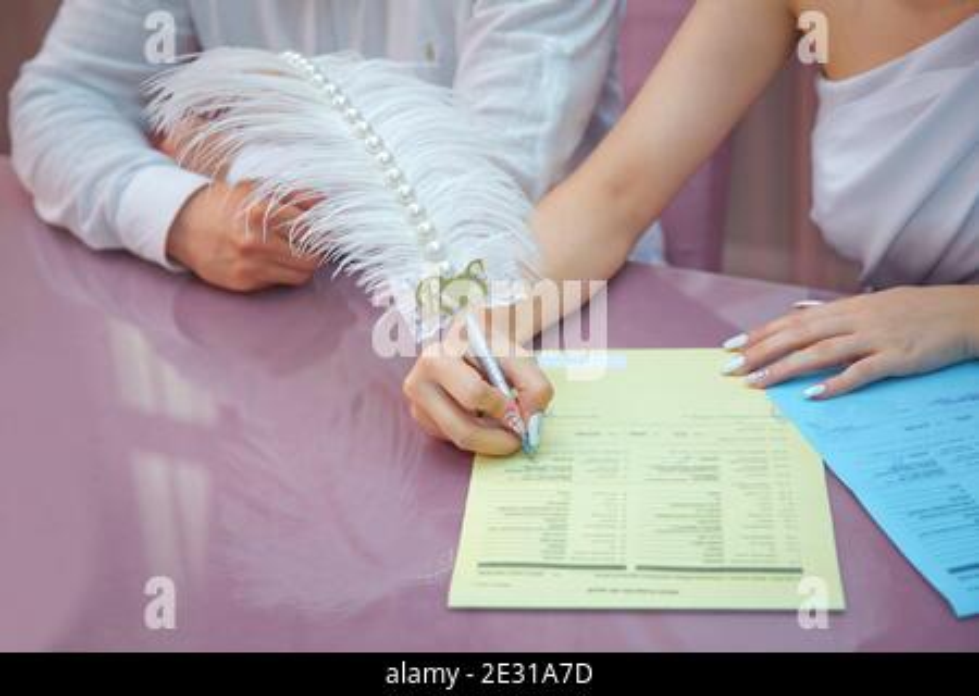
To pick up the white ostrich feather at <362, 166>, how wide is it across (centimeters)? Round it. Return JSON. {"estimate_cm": 14}
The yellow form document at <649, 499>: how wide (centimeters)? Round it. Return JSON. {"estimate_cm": 21}
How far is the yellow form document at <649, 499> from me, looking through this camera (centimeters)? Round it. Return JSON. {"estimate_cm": 107}
